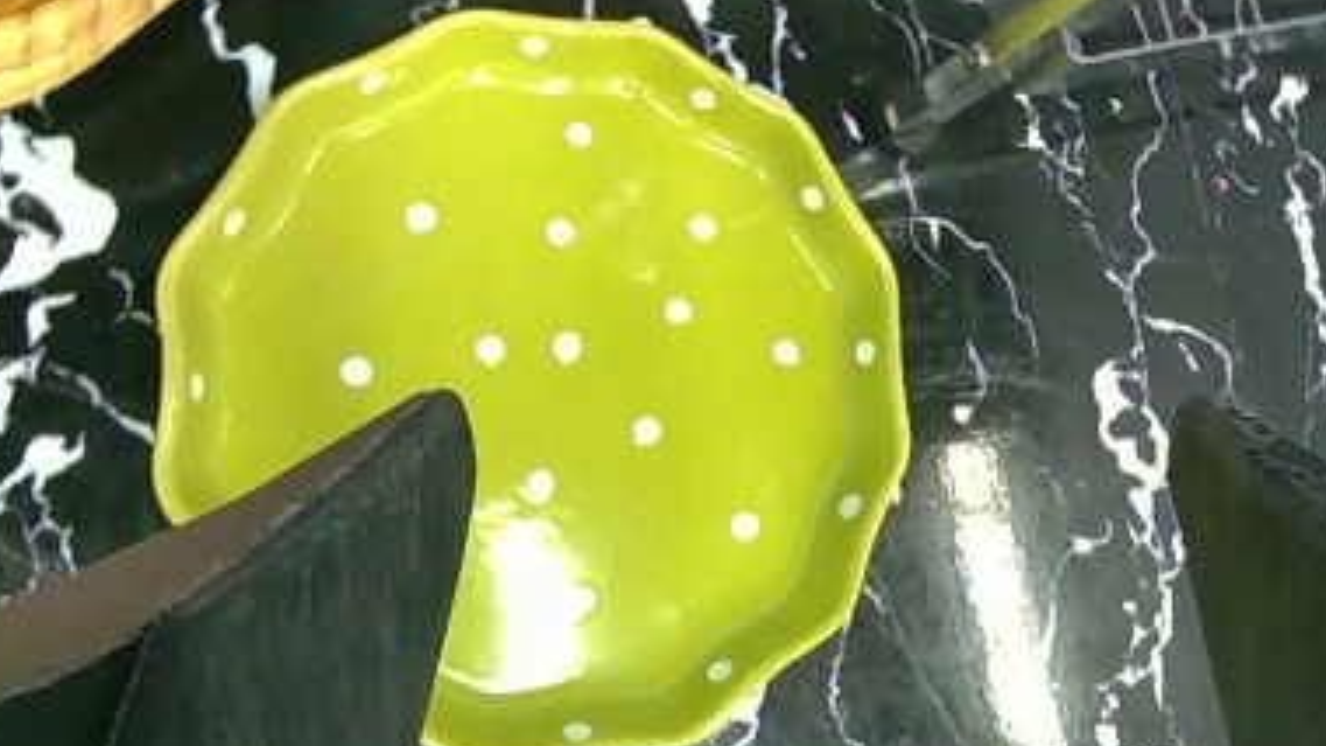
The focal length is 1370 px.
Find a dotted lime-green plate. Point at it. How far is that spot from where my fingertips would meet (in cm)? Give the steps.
Where the fingertips would meet: pixel (830, 425), depth: about 14.9 cm
Dotted lime-green plate: pixel (551, 218), depth: about 37.1 cm
Forward = object depth - fingertip depth = 37.1 - 14.9 = 22.2 cm
Right of the fingertips: about -7.9 cm
Down from the fingertips: about -2.7 cm
Distance = sqrt(forward^2 + right^2 + down^2) = sqrt(22.2^2 + (-7.9)^2 + (-2.7)^2) = 23.7 cm
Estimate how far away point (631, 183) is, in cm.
38.3
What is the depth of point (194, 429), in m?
0.316
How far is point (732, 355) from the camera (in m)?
0.385
